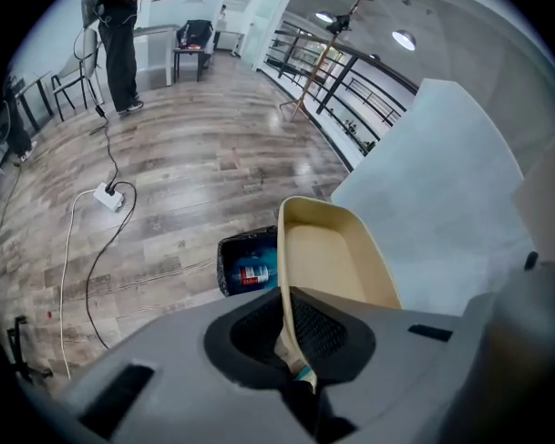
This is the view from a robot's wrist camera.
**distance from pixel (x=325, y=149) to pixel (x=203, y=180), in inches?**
roughly 46.5 in

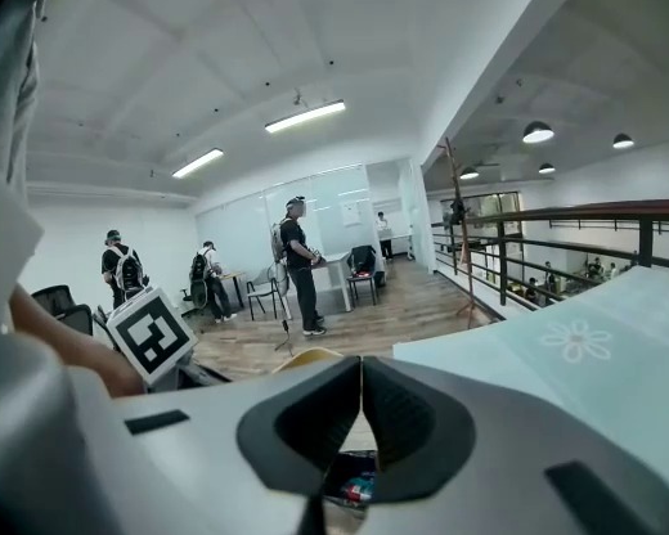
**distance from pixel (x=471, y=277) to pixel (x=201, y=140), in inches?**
roughly 207.6 in

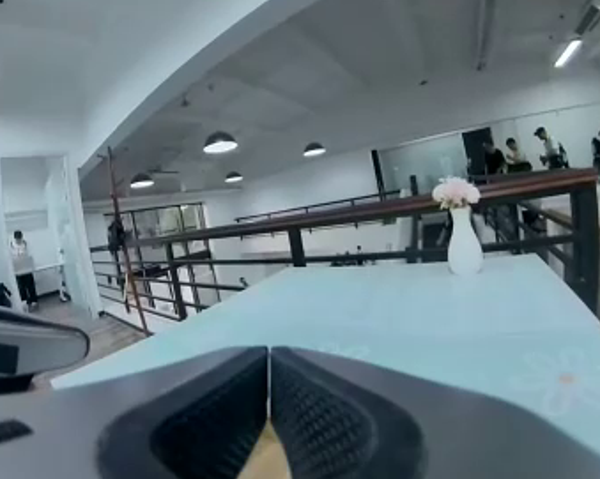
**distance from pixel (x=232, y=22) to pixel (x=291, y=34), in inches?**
roughly 108.5 in

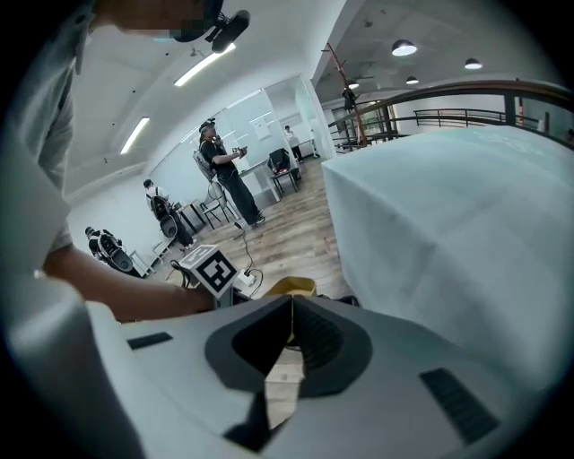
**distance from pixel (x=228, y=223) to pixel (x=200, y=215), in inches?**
roughly 68.4 in

